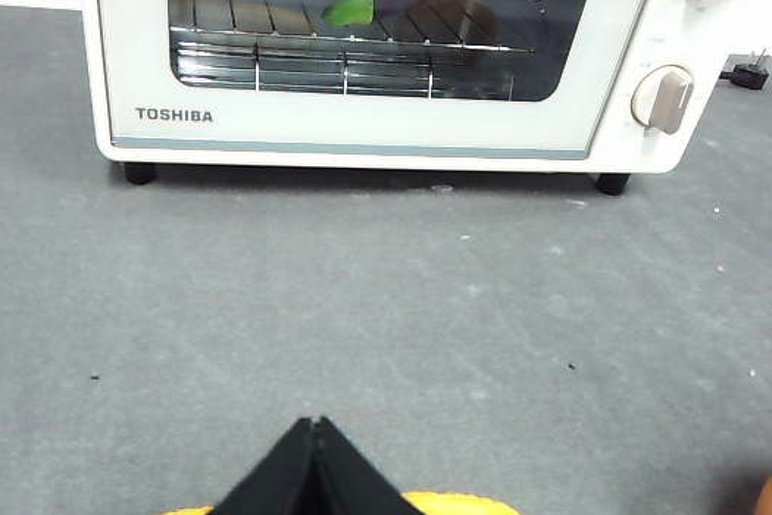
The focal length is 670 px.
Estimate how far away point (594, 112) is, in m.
0.406
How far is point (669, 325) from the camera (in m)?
0.355
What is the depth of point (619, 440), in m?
0.287
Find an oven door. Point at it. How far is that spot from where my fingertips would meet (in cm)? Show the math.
Where the fingertips would meet: at (318, 466), depth ~ 12.3 cm
Oven door: at (388, 128), depth ~ 39.7 cm
Ahead = object depth - fingertip depth = 39.7 - 12.3 = 27.4 cm
Right of the fingertips ~ 4.4 cm
Down from the fingertips ~ -13.5 cm
Straight-line distance = sqrt(ahead**2 + right**2 + down**2) = sqrt(27.4**2 + 4.4**2 + (-13.5)**2) = 30.9 cm
